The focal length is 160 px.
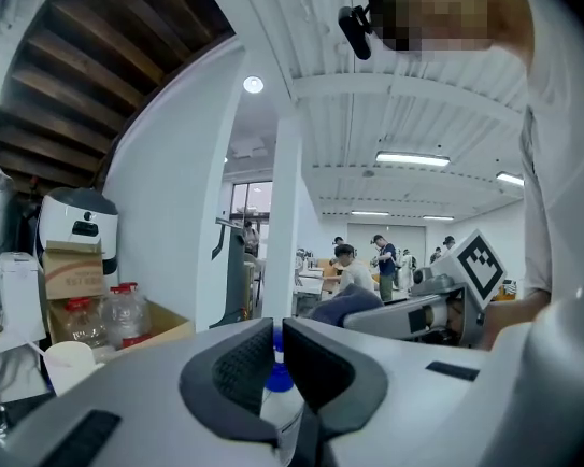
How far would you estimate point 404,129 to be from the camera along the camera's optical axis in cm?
185.3

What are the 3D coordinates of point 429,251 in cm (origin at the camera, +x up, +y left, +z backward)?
(-45.6, -382.7, -380.6)

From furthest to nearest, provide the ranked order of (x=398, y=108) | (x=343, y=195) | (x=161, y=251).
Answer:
(x=343, y=195) > (x=398, y=108) > (x=161, y=251)

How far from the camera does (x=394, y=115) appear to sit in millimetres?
1665

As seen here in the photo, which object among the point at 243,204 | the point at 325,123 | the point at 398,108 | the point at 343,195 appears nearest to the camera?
the point at 398,108

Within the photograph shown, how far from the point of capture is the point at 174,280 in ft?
2.201

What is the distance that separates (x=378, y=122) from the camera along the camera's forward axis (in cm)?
183.4

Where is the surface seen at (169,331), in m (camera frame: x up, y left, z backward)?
(-0.394, 0.485, -0.483)

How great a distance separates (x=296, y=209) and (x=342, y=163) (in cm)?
205.8

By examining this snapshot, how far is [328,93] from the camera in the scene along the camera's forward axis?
4.353 ft

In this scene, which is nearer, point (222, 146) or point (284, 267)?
point (222, 146)

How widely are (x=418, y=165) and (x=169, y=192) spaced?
3.792 m

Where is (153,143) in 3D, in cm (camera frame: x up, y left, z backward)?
(71.3, 105.4, -91.9)

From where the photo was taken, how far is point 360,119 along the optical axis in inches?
72.88

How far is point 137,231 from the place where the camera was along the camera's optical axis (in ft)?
2.637

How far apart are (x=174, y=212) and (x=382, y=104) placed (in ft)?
7.769

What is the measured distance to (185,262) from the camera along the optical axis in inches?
26.31

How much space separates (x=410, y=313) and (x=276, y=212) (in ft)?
4.741

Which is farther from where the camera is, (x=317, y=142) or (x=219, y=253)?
(x=317, y=142)

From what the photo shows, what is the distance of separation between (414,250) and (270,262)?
4342 millimetres

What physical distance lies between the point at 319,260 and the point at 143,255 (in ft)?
12.732

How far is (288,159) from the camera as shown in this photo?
5.174 feet

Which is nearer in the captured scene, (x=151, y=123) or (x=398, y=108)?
(x=151, y=123)
